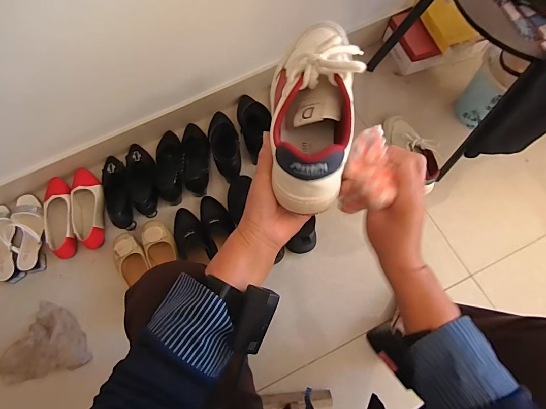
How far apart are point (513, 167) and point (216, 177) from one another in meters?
0.886

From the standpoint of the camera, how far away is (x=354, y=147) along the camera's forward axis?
399 mm

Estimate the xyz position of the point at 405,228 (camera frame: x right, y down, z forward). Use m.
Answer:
(0.141, 0.025, 0.376)

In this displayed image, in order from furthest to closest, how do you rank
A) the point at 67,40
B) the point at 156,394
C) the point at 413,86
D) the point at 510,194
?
the point at 413,86 → the point at 510,194 → the point at 67,40 → the point at 156,394

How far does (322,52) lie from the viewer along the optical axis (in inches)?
13.61

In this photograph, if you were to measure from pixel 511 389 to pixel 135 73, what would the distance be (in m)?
0.965

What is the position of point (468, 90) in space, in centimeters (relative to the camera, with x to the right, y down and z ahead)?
(56.9, -33.6, 104.3)

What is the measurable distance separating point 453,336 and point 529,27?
58.9 cm

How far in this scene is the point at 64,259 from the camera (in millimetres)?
883

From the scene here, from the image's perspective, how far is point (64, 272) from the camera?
0.900 m

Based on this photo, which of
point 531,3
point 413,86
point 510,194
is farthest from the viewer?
point 413,86

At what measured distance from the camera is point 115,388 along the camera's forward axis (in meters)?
0.326

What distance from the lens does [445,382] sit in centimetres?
34.6

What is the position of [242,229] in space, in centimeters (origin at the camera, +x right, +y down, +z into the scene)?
(-3.8, 3.0, 39.9)

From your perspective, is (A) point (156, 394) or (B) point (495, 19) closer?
(A) point (156, 394)

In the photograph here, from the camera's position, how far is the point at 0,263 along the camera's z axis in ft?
2.789

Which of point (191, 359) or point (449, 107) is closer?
point (191, 359)

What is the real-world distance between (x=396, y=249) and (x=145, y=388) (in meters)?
0.296

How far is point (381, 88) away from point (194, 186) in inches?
27.92

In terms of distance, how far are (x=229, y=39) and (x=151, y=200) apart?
1.692ft

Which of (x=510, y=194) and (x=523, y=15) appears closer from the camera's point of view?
(x=523, y=15)

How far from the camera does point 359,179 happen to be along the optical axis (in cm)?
39.2

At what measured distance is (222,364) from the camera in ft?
1.222
